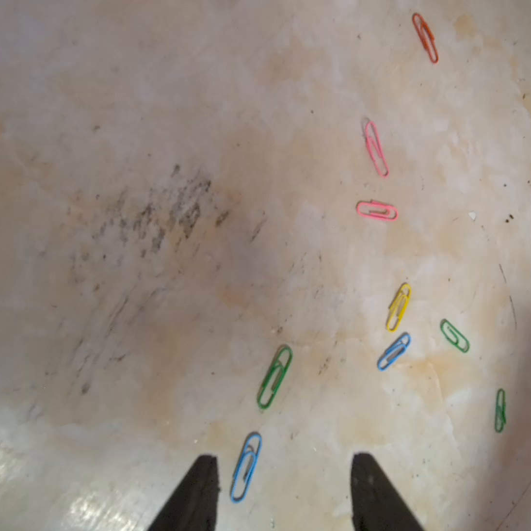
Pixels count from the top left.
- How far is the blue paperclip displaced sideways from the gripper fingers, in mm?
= left: 17
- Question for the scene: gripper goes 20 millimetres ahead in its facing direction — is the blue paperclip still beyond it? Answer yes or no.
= yes
